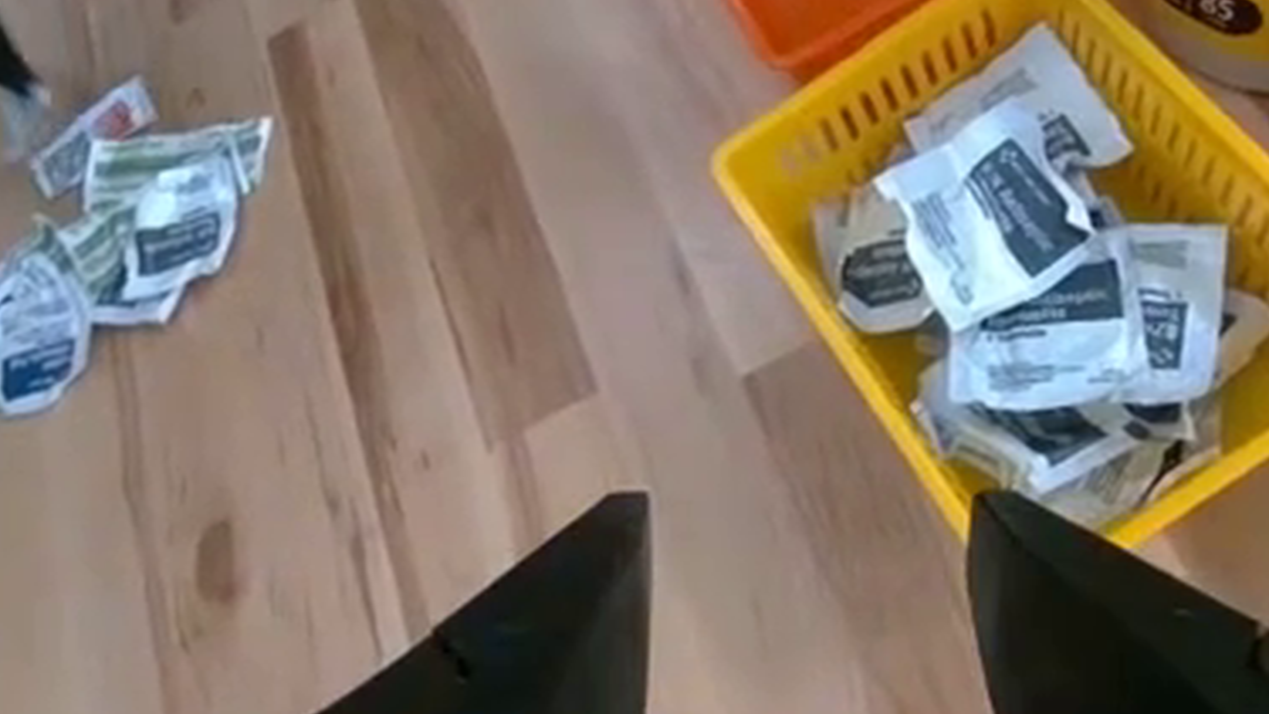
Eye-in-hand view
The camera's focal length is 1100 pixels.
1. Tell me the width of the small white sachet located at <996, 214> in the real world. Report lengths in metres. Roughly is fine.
approximately 0.05 m
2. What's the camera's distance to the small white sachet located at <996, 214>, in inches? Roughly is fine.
approximately 12 in
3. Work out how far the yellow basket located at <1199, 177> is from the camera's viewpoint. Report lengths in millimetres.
approximately 291 mm
